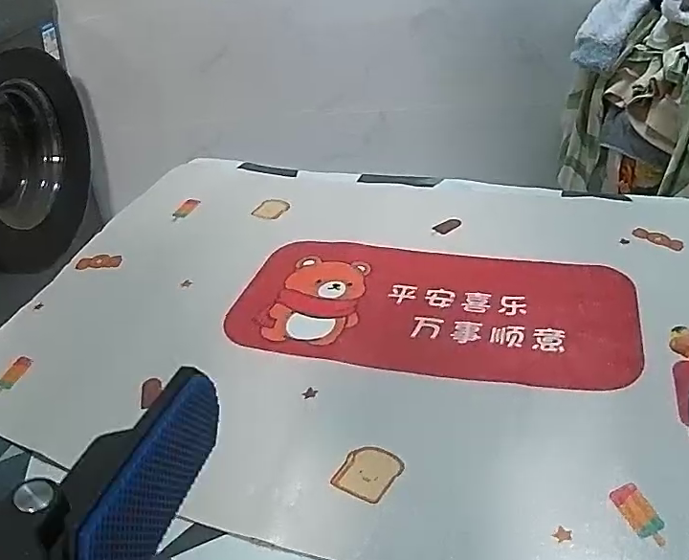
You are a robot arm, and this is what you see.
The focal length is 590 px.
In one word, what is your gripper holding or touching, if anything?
Nothing
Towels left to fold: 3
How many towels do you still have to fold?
3 towels
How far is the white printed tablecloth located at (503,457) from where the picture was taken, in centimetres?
~39.6 centimeters.
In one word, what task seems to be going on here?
Unclear
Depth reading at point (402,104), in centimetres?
~134.3 centimeters.
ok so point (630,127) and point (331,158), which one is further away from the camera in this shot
Point (331,158).
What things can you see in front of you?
I see a table with a printed white cover, part of a front-loading washing machine, a pile of cloth or clothes, and a plain wall.
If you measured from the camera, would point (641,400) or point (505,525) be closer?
Point (505,525).
